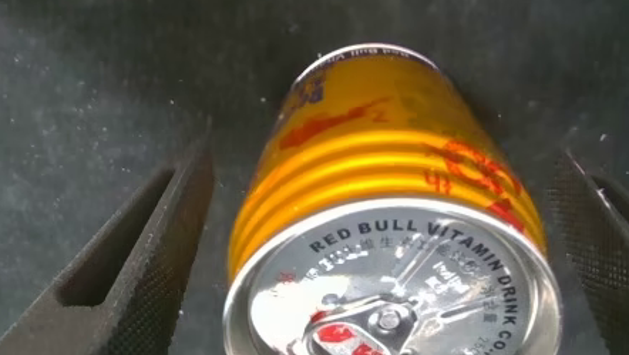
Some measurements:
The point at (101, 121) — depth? 16.2 cm
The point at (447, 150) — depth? 7.7 cm
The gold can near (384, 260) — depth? 7.2 cm
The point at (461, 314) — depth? 7.7 cm
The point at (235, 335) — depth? 8.4 cm
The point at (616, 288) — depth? 8.9 cm
